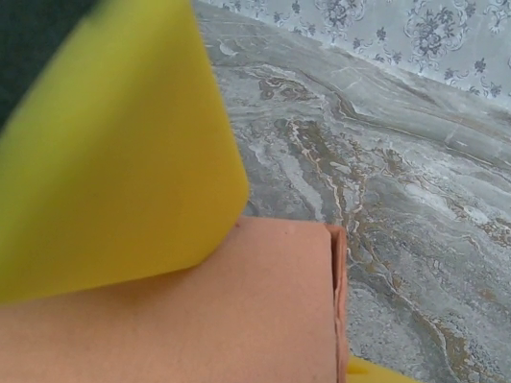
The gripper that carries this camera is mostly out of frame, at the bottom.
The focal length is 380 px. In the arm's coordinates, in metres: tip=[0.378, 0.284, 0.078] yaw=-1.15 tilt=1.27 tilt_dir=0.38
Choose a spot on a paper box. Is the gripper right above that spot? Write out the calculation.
Paper box: at (226, 347)
Spot straight below the gripper: (311, 372)
Gap right in the picture ≈ -0.018 m
Gap up in the picture ≈ -0.015 m (measured parallel to the ground, though from here the point appears above the landing spot)
Picture right, in the arm's axes = (cos(yaw), sin(yaw)) = (cos(-1.15), sin(-1.15)) = (0.408, -0.913)
Picture up, in the arm's axes = (-sin(yaw), cos(yaw)) = (0.913, 0.408)
Move = gap right × picture right + gap up × picture up = -0.018 × (0.408, -0.913) + (-0.015) × (0.913, 0.408) = (-0.021, 0.010) m
New position = tip + move = (0.378, 0.284) + (-0.021, 0.010) = (0.357, 0.294) m
Distance to move = √((-0.021)² + 0.010²) = 0.023 m
Lined up (within 0.02 m)? 0.023 ≥ 0.02, so no
